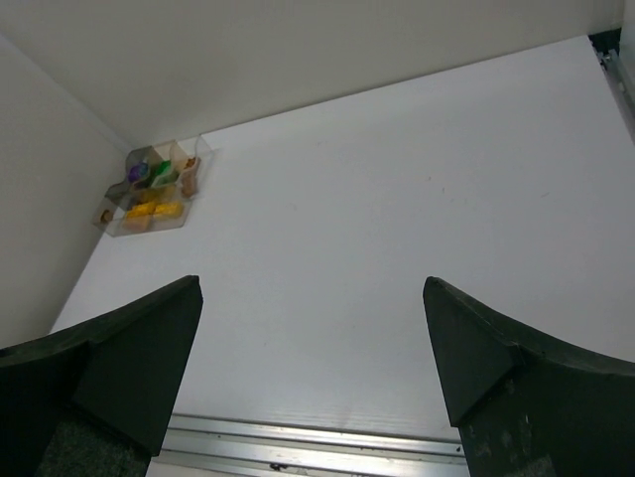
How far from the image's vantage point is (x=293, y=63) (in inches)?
33.72

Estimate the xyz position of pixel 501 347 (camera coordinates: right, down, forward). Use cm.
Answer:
(3.8, 2.4, 8.4)

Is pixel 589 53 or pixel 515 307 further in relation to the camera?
pixel 589 53

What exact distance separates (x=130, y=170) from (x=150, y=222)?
8.08 inches

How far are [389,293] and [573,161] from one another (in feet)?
1.111

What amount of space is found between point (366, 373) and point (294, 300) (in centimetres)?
17.3

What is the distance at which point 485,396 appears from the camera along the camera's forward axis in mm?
92

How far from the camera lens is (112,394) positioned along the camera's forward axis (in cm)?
8.9

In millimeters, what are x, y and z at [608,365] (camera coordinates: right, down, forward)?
(50, 23, 68)

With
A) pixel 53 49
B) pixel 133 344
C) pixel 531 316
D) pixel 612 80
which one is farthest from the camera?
pixel 53 49

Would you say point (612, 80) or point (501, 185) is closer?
point (501, 185)

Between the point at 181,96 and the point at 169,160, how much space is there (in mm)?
163

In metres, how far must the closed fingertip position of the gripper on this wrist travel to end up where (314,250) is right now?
0.526

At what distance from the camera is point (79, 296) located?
86.5 cm

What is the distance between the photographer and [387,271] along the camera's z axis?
59.4cm

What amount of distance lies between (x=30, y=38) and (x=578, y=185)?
1.150 m

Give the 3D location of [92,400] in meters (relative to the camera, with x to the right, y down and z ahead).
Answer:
(-0.050, 0.035, 0.082)

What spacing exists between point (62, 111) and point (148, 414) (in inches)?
44.22

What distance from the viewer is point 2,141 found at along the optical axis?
2.761ft

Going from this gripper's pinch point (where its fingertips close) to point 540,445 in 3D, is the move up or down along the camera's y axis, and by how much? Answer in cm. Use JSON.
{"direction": "down", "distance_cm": 2.0}

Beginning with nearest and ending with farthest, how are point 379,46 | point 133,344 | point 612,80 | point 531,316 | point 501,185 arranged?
point 133,344 < point 531,316 < point 501,185 < point 612,80 < point 379,46

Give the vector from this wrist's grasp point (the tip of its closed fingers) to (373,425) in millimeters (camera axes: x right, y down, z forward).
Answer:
(65, 216, 330)

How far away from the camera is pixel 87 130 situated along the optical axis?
3.384 feet

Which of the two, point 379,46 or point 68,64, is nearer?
point 379,46

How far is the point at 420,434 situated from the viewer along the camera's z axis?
454 millimetres

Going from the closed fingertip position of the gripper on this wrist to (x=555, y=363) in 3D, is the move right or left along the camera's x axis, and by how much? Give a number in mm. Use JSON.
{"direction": "right", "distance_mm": 47}

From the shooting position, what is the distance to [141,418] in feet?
0.337
